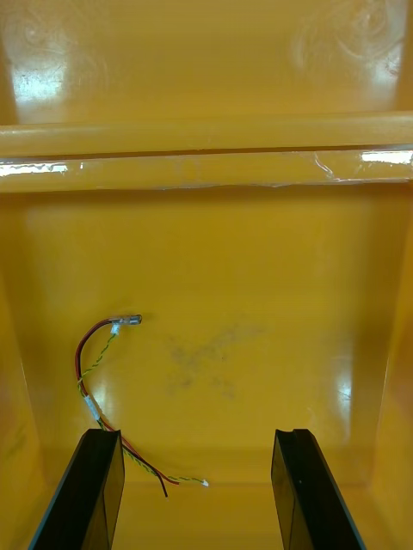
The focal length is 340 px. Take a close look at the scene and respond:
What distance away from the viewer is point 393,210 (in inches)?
9.26

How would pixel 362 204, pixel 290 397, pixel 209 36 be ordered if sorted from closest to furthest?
1. pixel 209 36
2. pixel 362 204
3. pixel 290 397

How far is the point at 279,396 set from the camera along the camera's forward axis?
0.28 m

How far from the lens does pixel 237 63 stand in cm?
21.1

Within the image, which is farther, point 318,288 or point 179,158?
point 318,288

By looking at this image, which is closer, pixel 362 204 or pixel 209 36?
pixel 209 36

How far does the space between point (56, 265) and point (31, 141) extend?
10.8 cm

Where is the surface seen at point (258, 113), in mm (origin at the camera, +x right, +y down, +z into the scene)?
(39, -105, 219)

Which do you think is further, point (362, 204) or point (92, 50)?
point (362, 204)

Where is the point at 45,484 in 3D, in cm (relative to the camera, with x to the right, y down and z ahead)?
(-14.4, 19.6, 31.3)

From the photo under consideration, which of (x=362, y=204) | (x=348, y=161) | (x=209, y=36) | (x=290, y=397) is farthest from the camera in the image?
(x=290, y=397)

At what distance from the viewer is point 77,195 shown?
238mm

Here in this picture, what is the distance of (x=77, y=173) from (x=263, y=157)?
0.09m

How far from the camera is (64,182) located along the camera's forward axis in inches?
6.84

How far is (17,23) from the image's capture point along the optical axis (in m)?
0.21

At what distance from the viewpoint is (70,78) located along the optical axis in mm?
216

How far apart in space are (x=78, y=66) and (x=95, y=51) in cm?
1.4

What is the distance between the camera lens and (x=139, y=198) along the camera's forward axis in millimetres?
237

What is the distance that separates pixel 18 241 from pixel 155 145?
0.14 metres

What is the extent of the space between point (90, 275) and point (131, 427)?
141 mm

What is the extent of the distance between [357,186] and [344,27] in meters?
0.10

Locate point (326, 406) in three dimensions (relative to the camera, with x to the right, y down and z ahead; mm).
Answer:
(107, 111, 284)

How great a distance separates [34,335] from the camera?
272 millimetres
